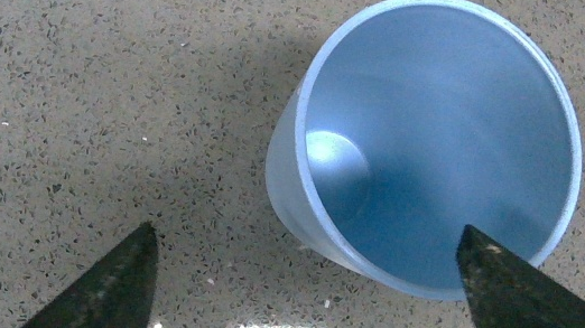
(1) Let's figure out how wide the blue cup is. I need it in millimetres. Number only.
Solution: 77
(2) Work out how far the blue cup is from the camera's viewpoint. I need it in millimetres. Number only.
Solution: 166
